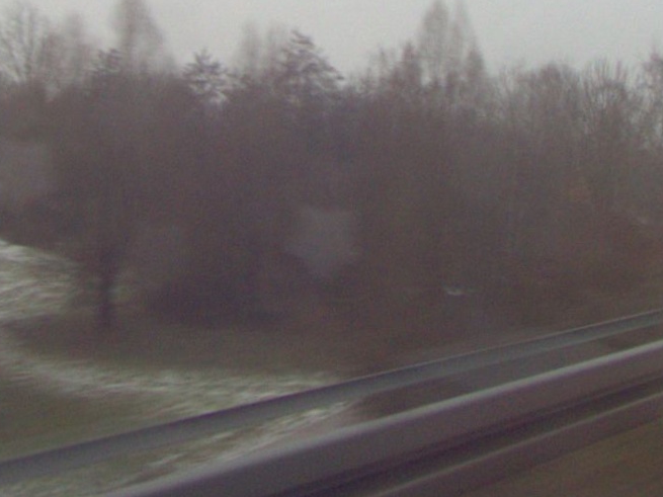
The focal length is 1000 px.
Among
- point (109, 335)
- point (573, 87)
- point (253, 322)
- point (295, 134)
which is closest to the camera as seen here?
point (109, 335)

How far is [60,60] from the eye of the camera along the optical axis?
4744cm

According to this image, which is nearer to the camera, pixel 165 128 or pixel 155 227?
pixel 165 128

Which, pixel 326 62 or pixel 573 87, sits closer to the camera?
pixel 573 87

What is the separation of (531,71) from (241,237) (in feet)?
62.9

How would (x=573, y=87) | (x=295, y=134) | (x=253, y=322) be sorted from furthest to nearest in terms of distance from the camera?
1. (x=295, y=134)
2. (x=573, y=87)
3. (x=253, y=322)

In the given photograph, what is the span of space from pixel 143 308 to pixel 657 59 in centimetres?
3080

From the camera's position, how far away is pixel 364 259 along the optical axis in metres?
24.3

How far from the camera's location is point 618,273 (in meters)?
27.2

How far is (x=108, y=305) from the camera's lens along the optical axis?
47054mm

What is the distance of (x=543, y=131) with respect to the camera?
206ft

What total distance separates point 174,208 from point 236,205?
182 inches

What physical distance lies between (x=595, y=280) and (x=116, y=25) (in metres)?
29.3

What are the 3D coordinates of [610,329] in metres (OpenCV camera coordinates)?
(4.91, 1.34, 19.02)

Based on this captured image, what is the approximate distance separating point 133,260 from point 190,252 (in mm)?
8851

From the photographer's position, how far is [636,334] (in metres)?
19.5

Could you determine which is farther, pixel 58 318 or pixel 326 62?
pixel 326 62

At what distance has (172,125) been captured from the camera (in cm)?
4381

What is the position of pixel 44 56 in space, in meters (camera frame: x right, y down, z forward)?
(-13.21, -8.45, 44.56)

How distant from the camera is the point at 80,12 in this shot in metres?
45.7

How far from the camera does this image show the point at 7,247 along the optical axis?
6951 centimetres

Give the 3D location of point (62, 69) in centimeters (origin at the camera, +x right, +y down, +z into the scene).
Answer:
(-1254, -797, 4528)

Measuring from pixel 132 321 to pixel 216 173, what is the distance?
1018cm
